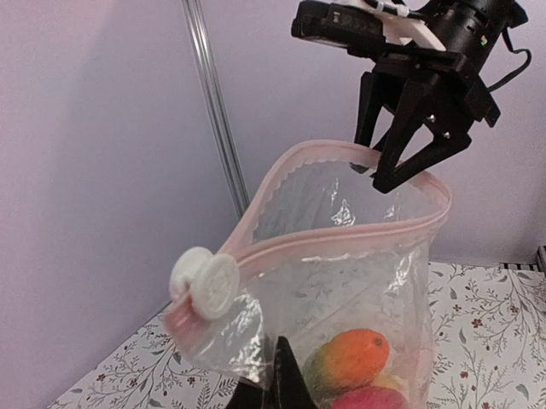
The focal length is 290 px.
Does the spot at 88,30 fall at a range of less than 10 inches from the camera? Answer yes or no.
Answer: No.
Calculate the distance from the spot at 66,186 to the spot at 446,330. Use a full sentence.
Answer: Going straight from the spot at 66,186 to the spot at 446,330 covers 25.5 inches.
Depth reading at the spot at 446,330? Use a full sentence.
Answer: The range from the camera to the spot at 446,330 is 13.9 inches.
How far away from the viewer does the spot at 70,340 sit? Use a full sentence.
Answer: In this image, the depth of the spot at 70,340 is roughly 15.5 inches.
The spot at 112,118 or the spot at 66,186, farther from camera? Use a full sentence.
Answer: Of the spot at 112,118 and the spot at 66,186, the one with the larger depth is the spot at 112,118.
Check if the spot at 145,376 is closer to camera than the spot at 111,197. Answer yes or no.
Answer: Yes.
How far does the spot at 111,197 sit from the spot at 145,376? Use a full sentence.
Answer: Taking depth into account, the spot at 145,376 and the spot at 111,197 are 12.6 inches apart.
